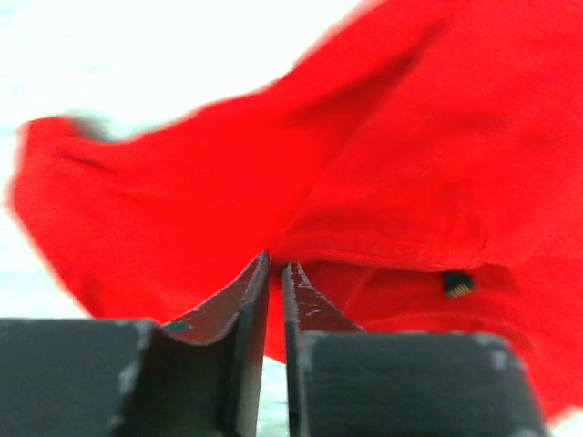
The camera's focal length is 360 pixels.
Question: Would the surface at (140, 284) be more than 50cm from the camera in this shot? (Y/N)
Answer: N.

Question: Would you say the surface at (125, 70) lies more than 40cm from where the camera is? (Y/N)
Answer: N.

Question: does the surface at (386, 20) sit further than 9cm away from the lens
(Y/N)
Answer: Y.

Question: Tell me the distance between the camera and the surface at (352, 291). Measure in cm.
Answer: Around 19.0cm.

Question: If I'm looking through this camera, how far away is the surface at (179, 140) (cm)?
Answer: Around 18.6cm.

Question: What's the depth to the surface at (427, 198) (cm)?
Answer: Around 18.1cm.

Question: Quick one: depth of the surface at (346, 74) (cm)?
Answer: Around 17.2cm.

